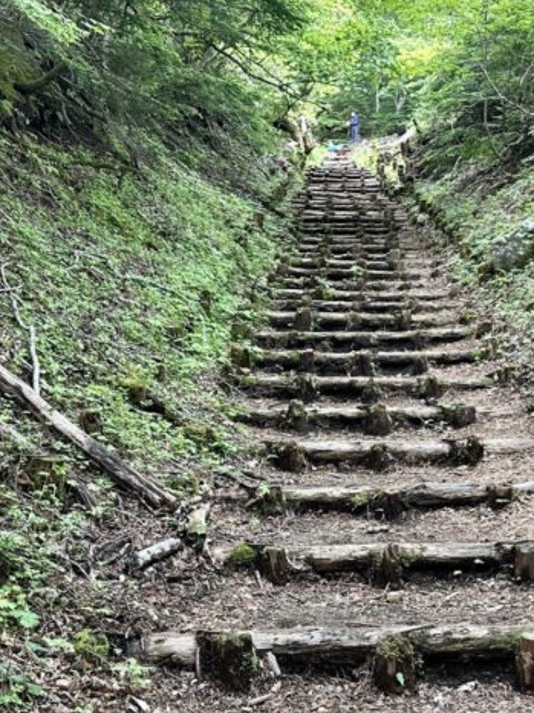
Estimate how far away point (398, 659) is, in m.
4.219
